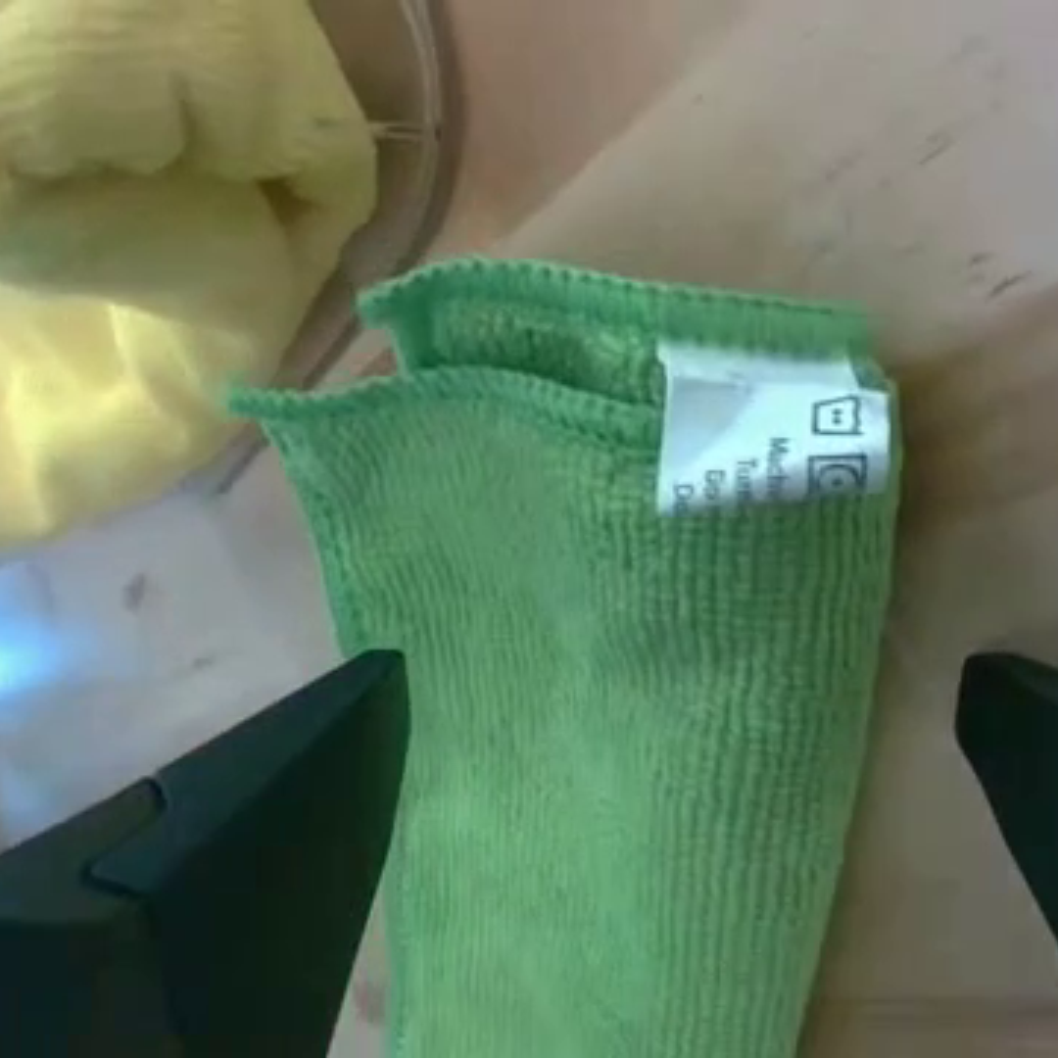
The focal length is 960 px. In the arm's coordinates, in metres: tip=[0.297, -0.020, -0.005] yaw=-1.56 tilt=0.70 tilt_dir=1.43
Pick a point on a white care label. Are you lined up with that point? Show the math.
White care label: pixel (765, 436)
Spot straight below the gripper: (749, 675)
Gap right in the image ≈ 0.004 m
Gap up in the image ≈ 0.030 m
Image right, in the arm's axes = (cos(yaw), sin(yaw)) = (cos(-1.56), sin(-1.56)) = (0.011, -1.000)
Image up, in the arm's axes = (-sin(yaw), cos(yaw)) = (1.000, 0.011)
Move = gap right * image right + gap up * image up = 0.004 * (0.011, -1.000) + 0.030 * (1.000, 0.011) = (0.030, -0.004) m
Target = tip + move = (0.297, -0.020) + (0.030, -0.004) = (0.327, -0.024) m
Length of the move = sqrt(0.030^2 + (-0.004)^2) = 0.030 m
Lined up (within 0.02 m)? 0.030 >= 0.02, so no
